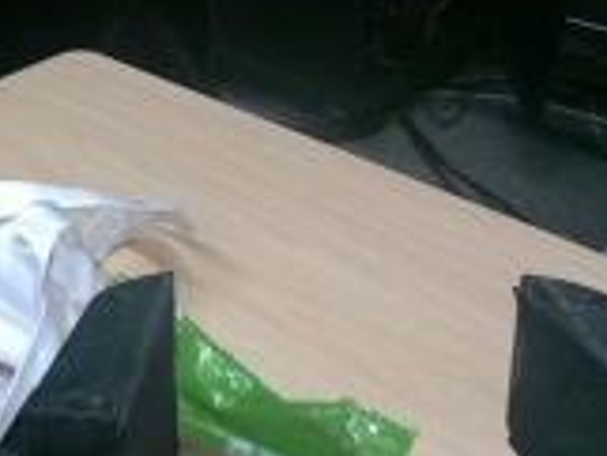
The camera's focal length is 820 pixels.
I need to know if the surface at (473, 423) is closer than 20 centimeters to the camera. no
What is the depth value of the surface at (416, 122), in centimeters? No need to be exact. Around 184 centimeters.
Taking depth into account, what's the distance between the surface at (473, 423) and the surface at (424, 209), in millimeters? Roughly 190 millimeters in a straight line.
